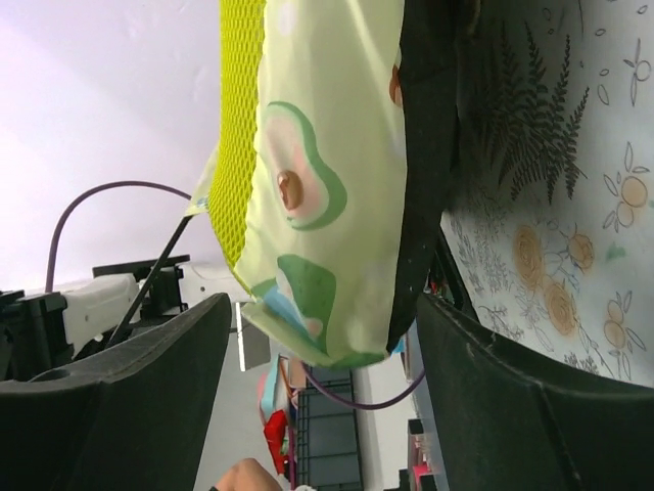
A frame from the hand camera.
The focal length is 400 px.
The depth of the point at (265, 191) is 15 centimetres.
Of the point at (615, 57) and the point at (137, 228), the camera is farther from the point at (137, 228).
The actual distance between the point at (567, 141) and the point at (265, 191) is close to 14 centimetres.
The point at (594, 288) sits 18 centimetres from the camera.
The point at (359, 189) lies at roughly 14 centimetres from the camera.
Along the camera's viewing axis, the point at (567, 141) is 18 centimetres out.
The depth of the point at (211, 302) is 13 centimetres.
